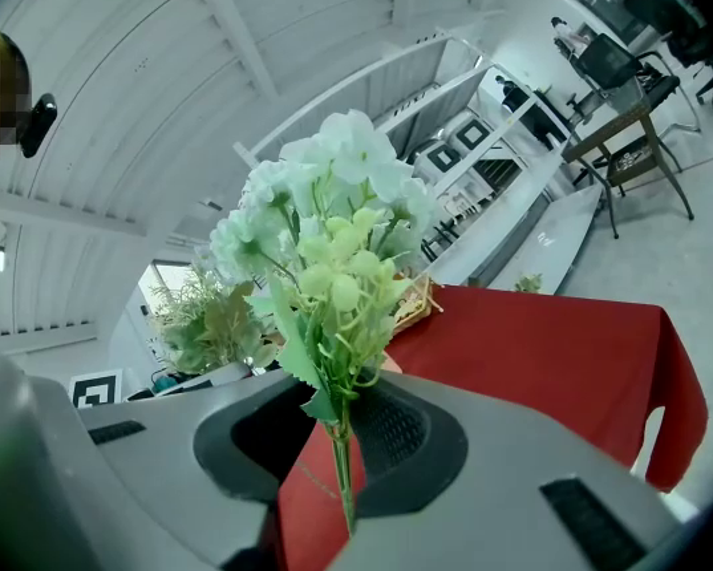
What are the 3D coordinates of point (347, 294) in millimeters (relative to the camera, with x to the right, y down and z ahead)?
(-4, 3, 78)

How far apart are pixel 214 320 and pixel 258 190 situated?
19.1 centimetres

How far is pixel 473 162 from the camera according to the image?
0.89m

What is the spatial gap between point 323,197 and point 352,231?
2.6 centimetres

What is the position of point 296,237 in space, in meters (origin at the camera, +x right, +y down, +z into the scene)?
(-0.029, -0.024, 0.094)

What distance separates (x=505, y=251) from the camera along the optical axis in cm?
155.0

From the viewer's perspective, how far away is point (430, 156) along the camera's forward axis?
3.202 ft

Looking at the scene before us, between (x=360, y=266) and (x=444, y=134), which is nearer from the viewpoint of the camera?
(x=360, y=266)

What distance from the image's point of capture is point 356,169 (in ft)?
0.29

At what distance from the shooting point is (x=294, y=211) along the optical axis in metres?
0.09

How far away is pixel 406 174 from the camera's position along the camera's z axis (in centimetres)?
9.6

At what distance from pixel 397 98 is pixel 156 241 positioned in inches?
111.83

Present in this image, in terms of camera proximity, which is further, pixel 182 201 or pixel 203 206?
pixel 203 206

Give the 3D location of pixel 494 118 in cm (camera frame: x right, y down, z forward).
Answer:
(136.2, -154.3, 136.3)

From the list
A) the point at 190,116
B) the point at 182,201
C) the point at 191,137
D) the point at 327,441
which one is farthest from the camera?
the point at 182,201

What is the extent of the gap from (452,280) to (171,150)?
2405mm

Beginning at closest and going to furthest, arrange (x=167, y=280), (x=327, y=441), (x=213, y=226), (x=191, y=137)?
(x=327, y=441) < (x=191, y=137) < (x=167, y=280) < (x=213, y=226)

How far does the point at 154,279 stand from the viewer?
10.961 feet

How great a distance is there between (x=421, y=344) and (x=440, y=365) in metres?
0.10

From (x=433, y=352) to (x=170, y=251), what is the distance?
6305mm

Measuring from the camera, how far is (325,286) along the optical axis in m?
0.08

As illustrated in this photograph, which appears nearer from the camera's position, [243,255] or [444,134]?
[243,255]

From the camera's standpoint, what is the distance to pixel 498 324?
27.8 cm
